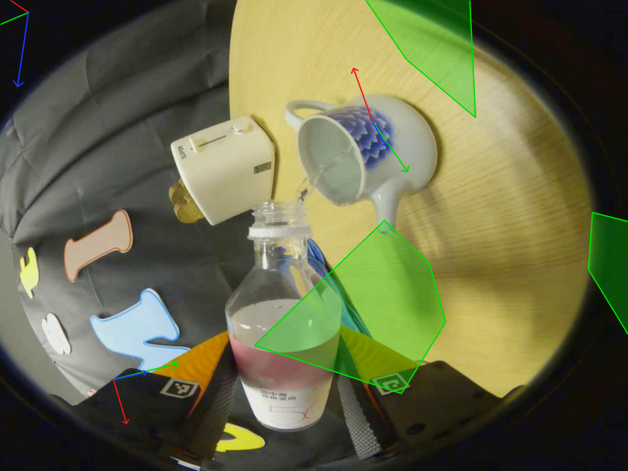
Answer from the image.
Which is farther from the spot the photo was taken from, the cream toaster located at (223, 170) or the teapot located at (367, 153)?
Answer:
cream toaster
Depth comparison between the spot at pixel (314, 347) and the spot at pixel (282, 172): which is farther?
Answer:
spot at pixel (282, 172)
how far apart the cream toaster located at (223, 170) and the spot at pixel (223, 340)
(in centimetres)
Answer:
28.0
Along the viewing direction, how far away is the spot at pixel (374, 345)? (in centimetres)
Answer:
10.9
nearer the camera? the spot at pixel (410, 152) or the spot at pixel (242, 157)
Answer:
spot at pixel (410, 152)
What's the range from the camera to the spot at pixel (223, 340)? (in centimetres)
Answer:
11.0
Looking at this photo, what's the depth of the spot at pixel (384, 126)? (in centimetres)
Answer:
10.0
